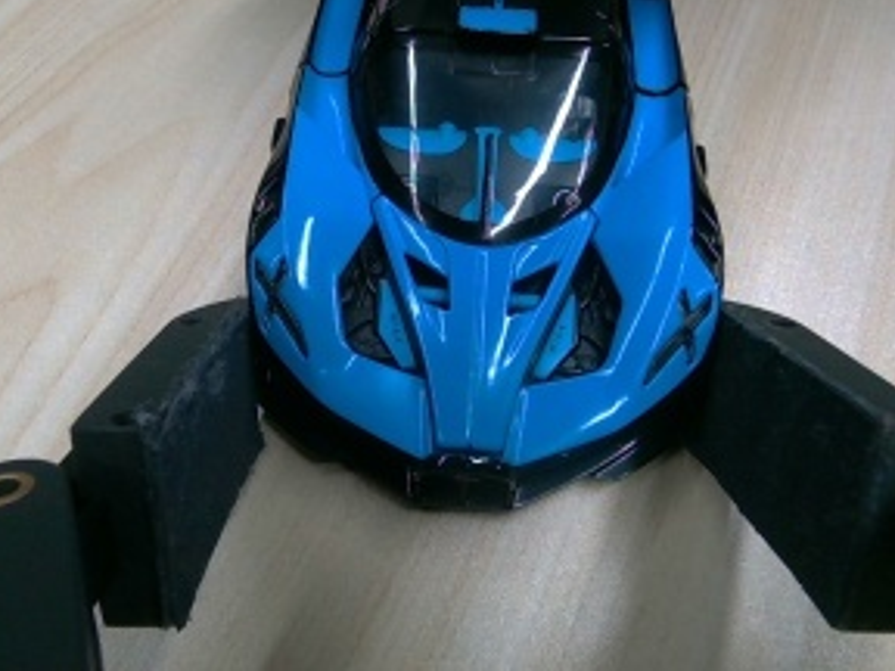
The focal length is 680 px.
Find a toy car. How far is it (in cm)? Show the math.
Pixel: (486, 243)
Edges: (256, 199), (718, 257)
Size in the image = √((718 − 256)² + (257 − 199)²) = 466 px
Actual size ≈ 5.9 cm
Distance = focal length × actual size ÷ size in the image = 680 × 5.9 ÷ 466 = 8.6 cm
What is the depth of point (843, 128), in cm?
13.4
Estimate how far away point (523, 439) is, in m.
0.08
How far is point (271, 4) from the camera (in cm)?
15.3
